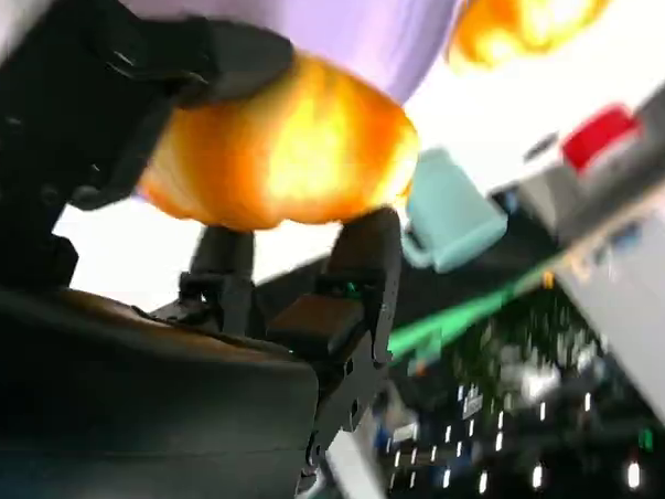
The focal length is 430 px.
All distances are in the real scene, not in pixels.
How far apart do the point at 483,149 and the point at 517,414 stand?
14.730ft

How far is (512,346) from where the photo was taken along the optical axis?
162.77 inches

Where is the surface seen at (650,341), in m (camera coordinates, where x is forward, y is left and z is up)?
(2.239, -1.652, -0.481)

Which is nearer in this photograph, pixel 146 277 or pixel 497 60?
pixel 497 60

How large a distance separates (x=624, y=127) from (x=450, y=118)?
0.323 meters

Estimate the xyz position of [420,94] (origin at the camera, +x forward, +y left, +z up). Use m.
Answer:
(0.325, -0.066, 0.116)

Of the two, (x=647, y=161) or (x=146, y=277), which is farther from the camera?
(x=647, y=161)

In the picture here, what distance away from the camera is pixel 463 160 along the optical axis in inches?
19.17

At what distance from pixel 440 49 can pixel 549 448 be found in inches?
187.74

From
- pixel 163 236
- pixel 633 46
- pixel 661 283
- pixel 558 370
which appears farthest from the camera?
pixel 558 370

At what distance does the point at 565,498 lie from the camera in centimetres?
394.0

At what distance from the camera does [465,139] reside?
43.9 cm

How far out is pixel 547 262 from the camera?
1008 millimetres

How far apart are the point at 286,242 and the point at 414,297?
1.662 feet

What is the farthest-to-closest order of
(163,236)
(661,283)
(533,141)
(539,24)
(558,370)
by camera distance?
1. (558,370)
2. (661,283)
3. (533,141)
4. (163,236)
5. (539,24)

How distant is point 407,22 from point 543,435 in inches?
187.57

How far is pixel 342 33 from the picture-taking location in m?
0.226

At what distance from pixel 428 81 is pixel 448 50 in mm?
48

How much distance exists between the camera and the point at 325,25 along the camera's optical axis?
8.56 inches

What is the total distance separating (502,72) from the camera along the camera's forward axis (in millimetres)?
359

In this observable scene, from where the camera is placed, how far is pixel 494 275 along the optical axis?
954 millimetres

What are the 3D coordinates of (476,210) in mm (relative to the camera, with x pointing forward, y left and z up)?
(393, -130, 35)

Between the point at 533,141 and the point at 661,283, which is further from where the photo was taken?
the point at 661,283
